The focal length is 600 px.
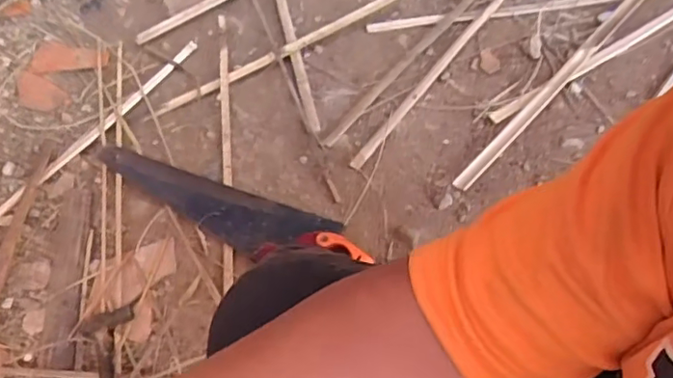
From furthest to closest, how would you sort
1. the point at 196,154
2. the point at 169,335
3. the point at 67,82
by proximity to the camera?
the point at 67,82 > the point at 196,154 > the point at 169,335

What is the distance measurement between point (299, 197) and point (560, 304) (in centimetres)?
68.5

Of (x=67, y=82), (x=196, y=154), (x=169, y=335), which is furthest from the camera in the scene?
(x=67, y=82)

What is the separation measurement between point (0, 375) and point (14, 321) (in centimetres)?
8.8

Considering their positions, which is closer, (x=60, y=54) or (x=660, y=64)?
(x=660, y=64)

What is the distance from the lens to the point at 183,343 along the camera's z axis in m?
0.864

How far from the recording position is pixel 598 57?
1064 millimetres

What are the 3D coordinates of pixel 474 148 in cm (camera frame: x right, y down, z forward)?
(23.0, -6.6, 100.0)

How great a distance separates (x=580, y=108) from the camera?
3.340ft

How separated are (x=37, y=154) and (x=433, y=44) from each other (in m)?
0.747

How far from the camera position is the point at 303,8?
3.827 ft

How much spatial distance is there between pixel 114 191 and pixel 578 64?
82.9 centimetres

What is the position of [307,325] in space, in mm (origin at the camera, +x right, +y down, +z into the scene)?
(-18, 85, 370)

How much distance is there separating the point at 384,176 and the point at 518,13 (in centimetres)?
45.1

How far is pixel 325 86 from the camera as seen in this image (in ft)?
3.512

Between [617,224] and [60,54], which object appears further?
[60,54]

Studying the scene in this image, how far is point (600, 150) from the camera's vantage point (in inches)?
12.78

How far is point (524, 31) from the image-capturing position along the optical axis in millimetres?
1111

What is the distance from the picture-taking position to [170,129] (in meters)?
1.067

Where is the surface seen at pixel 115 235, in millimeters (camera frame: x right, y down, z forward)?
(-360, 76, 965)

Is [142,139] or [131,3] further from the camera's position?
[131,3]

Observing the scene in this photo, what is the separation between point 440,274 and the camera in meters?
0.365

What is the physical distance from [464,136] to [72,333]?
27.01 inches
